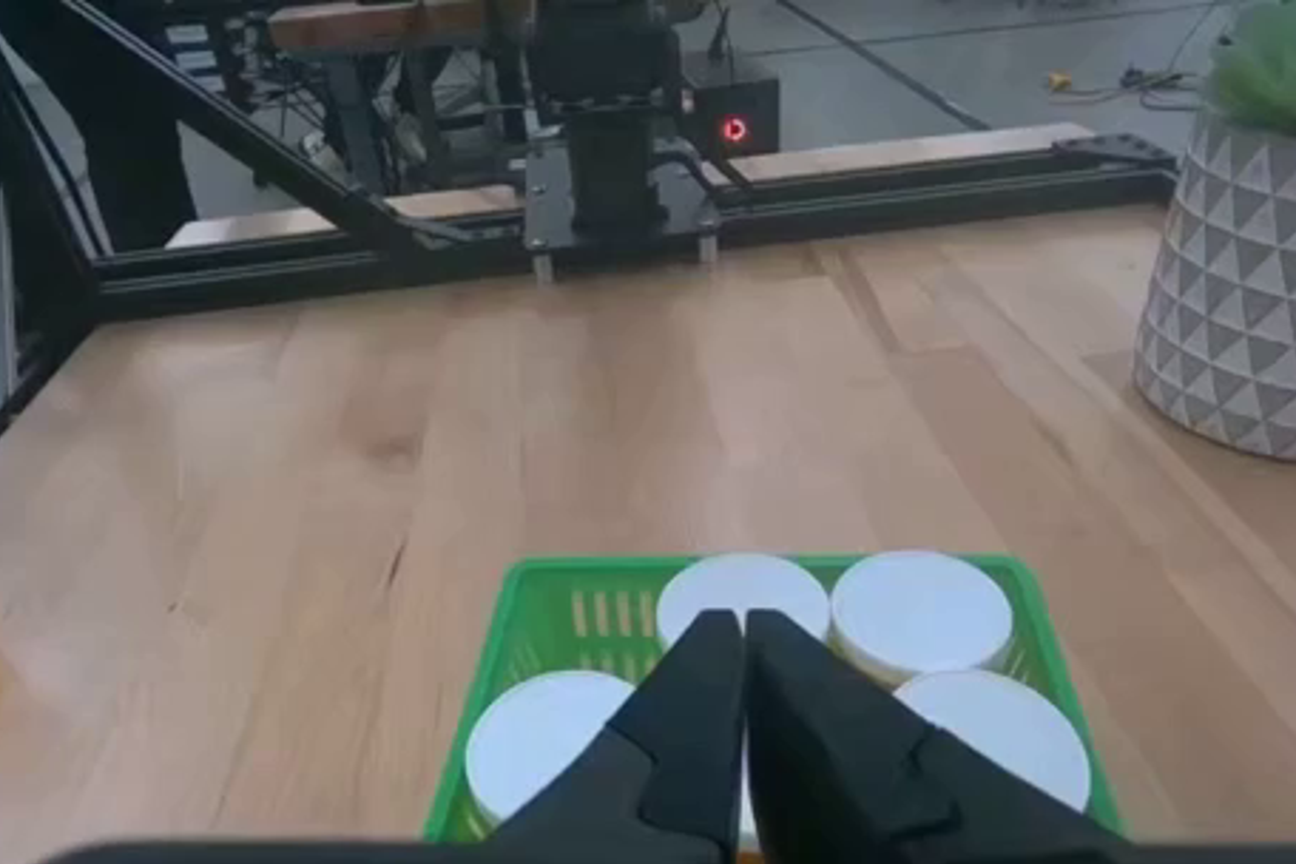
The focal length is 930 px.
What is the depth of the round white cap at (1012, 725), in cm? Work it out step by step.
Real size ≈ 3.9 cm
Opposite edges: (928, 673), (1090, 773)
Apparent size = √((1090 − 928)² + (773 − 673)²) = 190 px
Distance = focal length × real size ÷ apparent size = 930 × 3.9 ÷ 190 = 19.1 cm
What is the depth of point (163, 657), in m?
0.339
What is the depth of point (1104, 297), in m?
0.512
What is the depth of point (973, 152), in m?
0.686
